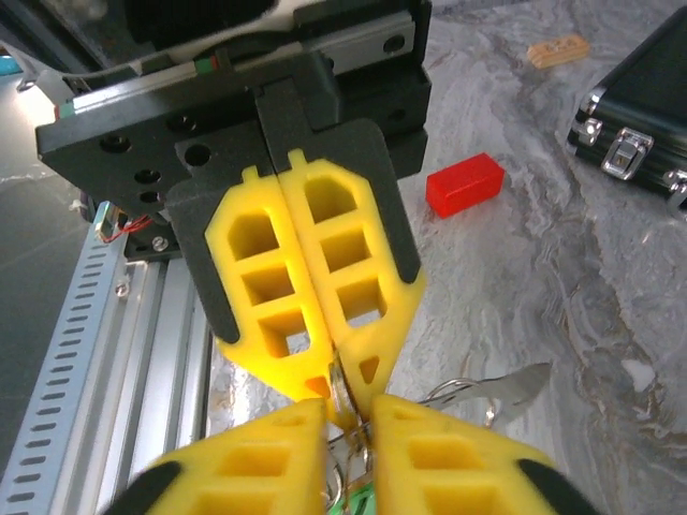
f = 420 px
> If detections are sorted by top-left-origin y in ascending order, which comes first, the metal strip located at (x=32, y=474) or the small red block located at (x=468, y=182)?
the small red block
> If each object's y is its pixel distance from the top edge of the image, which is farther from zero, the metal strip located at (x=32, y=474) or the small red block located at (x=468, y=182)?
the metal strip
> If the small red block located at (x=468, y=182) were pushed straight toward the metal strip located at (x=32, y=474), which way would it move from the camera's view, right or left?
left
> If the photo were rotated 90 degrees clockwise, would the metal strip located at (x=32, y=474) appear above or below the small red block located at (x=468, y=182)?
above
